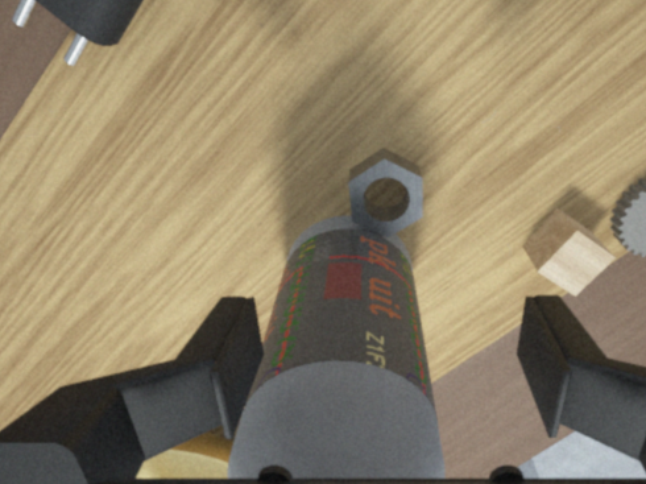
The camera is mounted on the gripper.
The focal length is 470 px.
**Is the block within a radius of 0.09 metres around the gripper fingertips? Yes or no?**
No

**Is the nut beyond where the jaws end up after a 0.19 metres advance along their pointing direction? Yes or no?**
No

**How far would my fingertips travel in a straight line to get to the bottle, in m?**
0.026 metres

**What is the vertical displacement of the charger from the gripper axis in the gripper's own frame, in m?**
Up by 0.075 metres

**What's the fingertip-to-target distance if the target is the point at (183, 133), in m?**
0.145 metres

